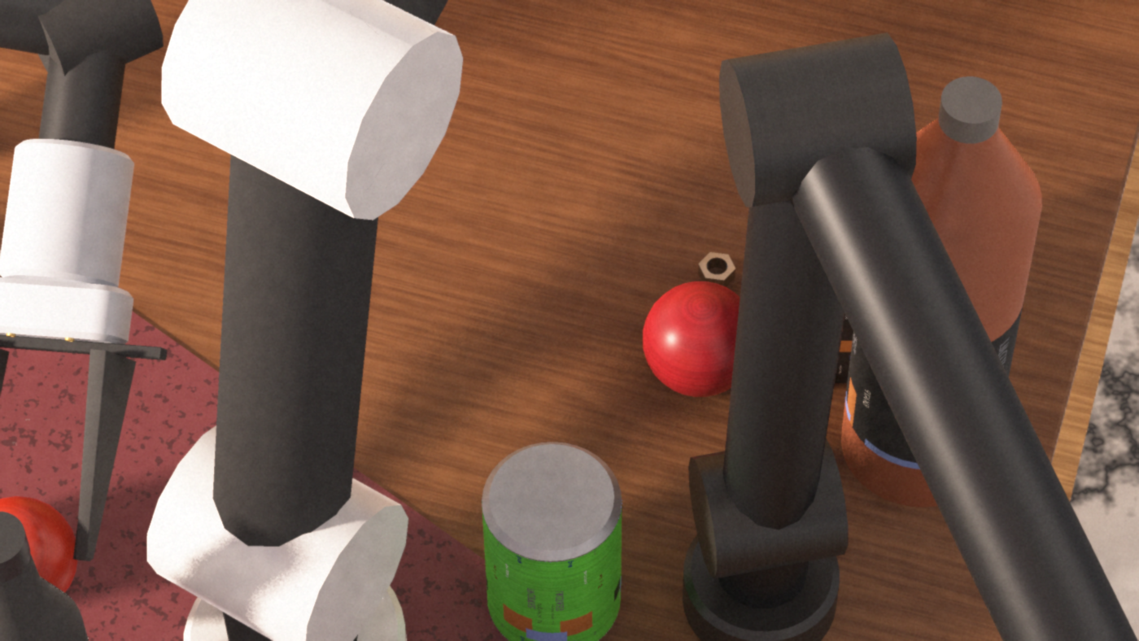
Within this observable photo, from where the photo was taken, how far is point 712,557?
62.90 inches

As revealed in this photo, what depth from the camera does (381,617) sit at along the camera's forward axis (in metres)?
1.647

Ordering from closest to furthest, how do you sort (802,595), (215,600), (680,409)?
(215,600)
(802,595)
(680,409)

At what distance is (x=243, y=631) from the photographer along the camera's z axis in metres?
1.582

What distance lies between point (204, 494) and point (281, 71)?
0.300m

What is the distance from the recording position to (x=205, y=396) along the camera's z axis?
177.4 centimetres

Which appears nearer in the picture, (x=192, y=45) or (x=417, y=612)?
(x=192, y=45)

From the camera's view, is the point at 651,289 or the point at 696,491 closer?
the point at 696,491

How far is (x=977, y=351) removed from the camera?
1.271 metres

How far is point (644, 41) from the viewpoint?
1.930m

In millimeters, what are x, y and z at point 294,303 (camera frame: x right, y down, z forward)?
(-126, -8, 1398)

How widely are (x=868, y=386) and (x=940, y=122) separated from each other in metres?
0.206

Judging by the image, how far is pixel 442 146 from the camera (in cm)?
188.3

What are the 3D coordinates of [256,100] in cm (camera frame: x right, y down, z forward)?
(-13.5, -9.5, 131.4)

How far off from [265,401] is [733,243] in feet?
1.541

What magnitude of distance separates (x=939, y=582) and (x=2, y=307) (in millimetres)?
538

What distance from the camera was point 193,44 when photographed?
1.323 meters
